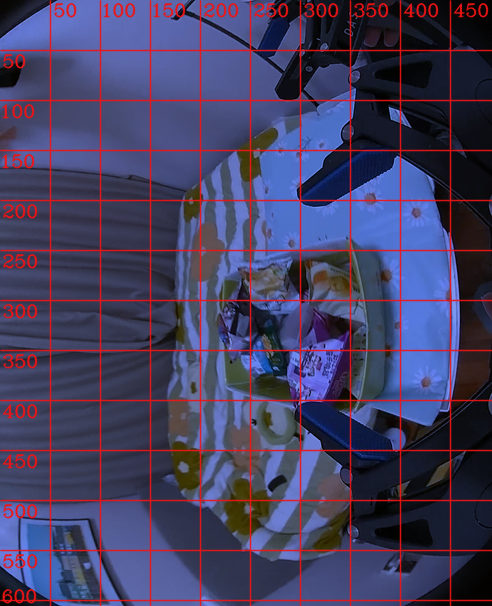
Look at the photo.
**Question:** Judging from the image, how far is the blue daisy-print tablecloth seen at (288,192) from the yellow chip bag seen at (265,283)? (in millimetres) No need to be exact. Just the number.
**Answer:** 306

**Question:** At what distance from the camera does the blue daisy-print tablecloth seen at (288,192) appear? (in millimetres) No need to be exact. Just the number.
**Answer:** 543

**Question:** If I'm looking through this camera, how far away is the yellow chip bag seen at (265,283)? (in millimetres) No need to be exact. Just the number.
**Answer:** 395

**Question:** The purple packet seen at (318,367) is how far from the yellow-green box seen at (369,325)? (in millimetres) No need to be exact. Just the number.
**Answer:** 91

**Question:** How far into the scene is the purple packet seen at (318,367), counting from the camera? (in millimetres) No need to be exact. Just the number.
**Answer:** 285

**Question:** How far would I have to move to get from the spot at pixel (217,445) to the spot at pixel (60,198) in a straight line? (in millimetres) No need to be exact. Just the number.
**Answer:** 1704

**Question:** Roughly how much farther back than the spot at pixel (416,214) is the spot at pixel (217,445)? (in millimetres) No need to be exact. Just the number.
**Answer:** 713

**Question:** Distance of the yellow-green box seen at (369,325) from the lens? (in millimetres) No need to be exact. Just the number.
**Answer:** 277

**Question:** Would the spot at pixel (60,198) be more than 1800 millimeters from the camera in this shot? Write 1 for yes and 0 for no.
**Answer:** 0

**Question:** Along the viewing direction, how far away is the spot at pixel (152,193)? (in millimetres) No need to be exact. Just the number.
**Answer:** 1418

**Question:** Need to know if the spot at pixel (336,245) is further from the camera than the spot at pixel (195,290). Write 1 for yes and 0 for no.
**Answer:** 0

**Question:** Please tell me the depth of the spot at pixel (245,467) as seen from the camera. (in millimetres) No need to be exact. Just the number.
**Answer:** 841

